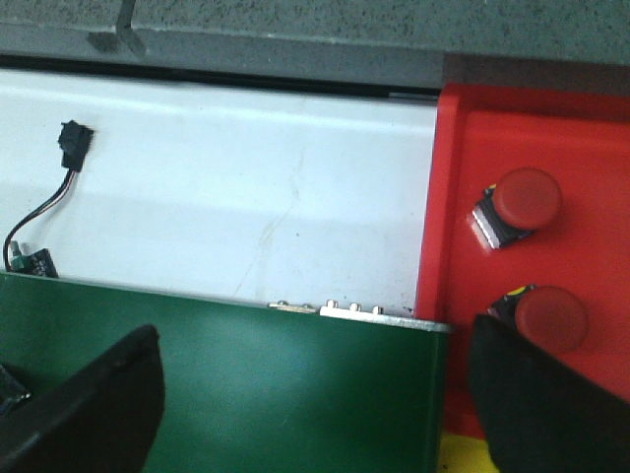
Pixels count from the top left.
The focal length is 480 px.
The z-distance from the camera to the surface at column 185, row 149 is 39.3 centimeters.
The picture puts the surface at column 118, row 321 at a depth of 30.3 centimeters.
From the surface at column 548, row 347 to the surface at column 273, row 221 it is 20.5 centimeters.
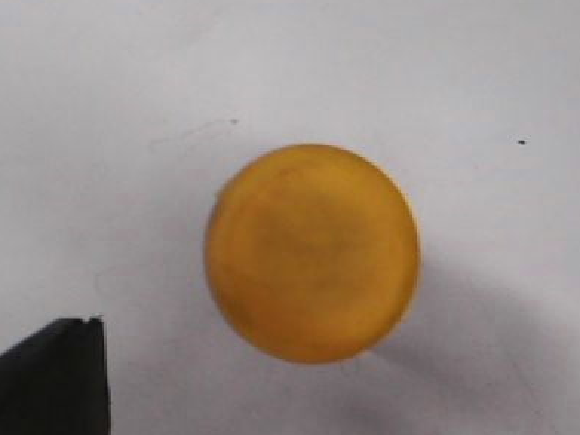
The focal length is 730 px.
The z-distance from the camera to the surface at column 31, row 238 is 19.8 centimeters.
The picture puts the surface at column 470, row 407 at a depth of 20.3 centimeters.
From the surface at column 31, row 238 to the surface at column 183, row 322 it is 4.5 centimeters.
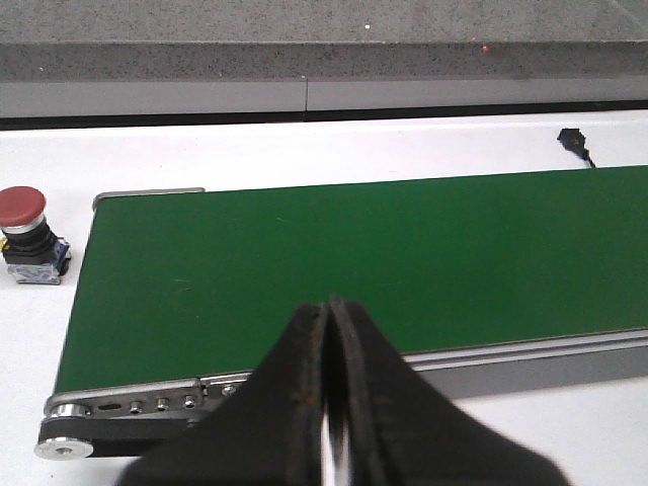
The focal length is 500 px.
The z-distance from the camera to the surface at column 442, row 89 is 56.0 centimeters.
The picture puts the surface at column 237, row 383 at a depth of 28.0 centimeters.
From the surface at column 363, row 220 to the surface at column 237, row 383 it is 14.9 centimeters.
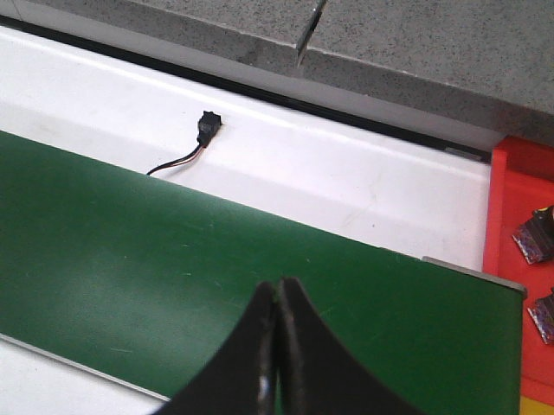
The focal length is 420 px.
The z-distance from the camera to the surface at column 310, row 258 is 31.6 centimeters.
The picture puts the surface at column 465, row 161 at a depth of 45.3 centimeters.
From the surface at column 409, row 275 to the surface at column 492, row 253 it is 10.1 centimeters.
